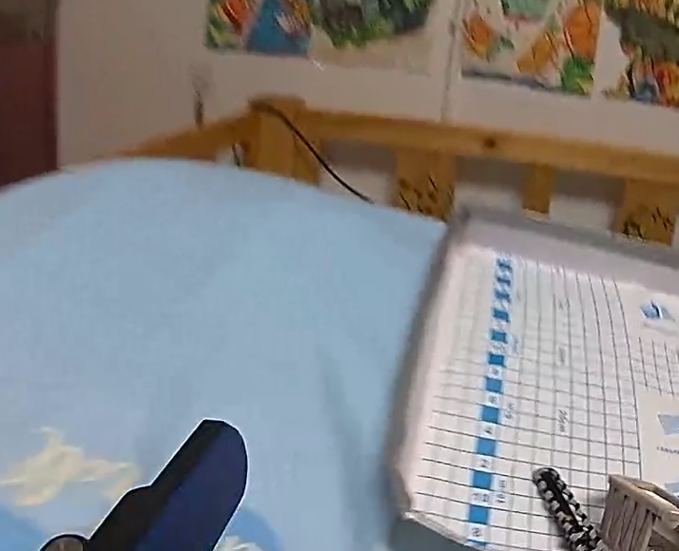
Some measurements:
### what is distance of point <639, 62> to the camera
Use metres. Format: JSON
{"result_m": 0.952}

### If I'm looking through this camera, how far away is point <102, 85> in metres? Format: JSON
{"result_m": 1.295}

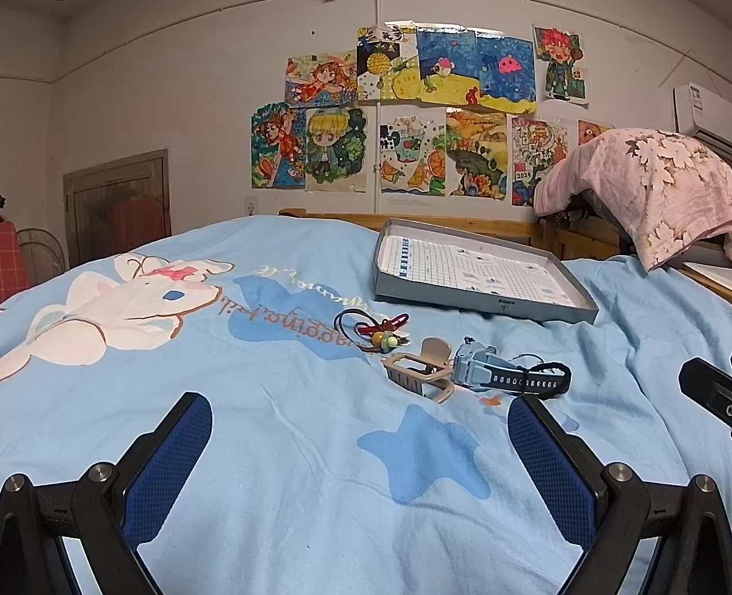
### what is distance of point <613, 59> to the camera
Use metres. Format: JSON
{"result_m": 1.044}

### If I'm looking through this camera, how far away is point <297, 232> in metres? Format: JSON
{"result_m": 0.582}

